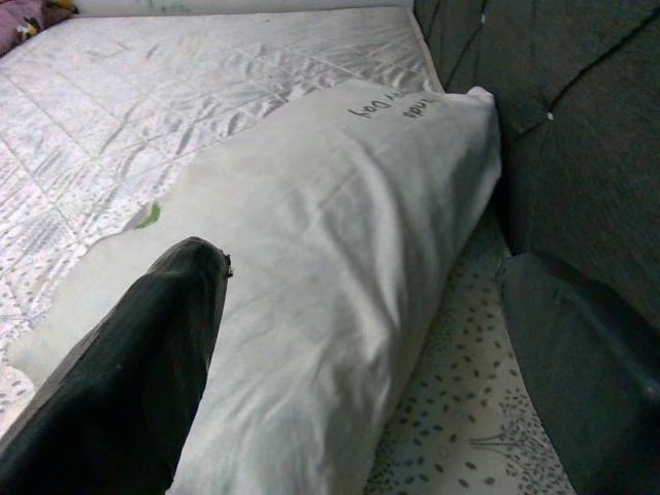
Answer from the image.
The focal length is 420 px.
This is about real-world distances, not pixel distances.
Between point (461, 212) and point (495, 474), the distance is 24.6 centimetres.
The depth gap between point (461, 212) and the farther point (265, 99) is 43.0 centimetres.
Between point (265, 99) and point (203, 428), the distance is 75.1 centimetres.
